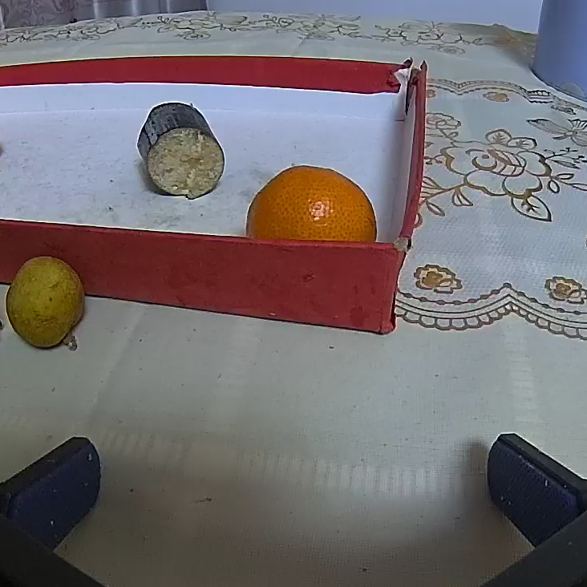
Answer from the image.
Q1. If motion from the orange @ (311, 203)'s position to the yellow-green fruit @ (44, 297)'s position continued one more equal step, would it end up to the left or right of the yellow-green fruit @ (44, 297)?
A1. left

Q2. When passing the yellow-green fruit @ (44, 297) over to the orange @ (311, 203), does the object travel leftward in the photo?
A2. no

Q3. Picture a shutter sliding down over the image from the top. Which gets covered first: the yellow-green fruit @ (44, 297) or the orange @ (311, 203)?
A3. the orange

